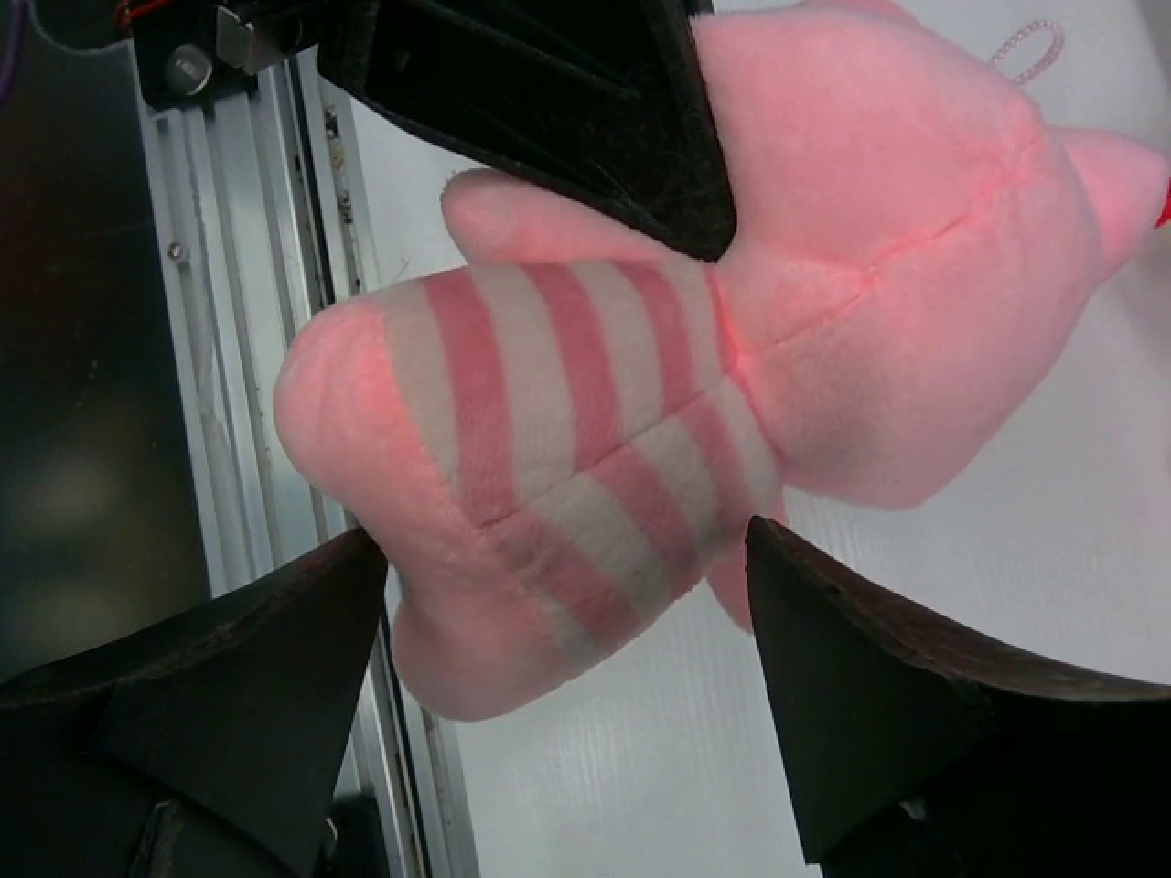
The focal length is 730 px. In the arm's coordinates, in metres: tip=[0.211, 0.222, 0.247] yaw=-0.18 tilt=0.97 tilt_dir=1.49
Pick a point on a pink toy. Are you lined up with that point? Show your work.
Pink toy: pixel (558, 428)
Spot straight below the gripper: (563, 537)
Error right in the picture ≈ 0.006 m
Error up in the picture ≈ 0.019 m
Picture right, in the arm's axes = (cos(yaw), sin(yaw)) = (cos(-0.18), sin(-0.18)) = (0.984, -0.179)
Picture up, in the arm's axes = (-sin(yaw), cos(yaw)) = (0.179, 0.984)
Move = error right · picture right + error up · picture up = 0.006 · (0.984, -0.179) + 0.019 · (0.179, 0.984) = (0.009, 0.018) m
Goal = tip + move = (0.211, 0.222) + (0.009, 0.018) = (0.220, 0.240) m
Length of the move = √(0.009² + 0.018²) = 0.02012 m
Lined up (within 0.02 m)? 0.02012 ≥ 0.02, so no
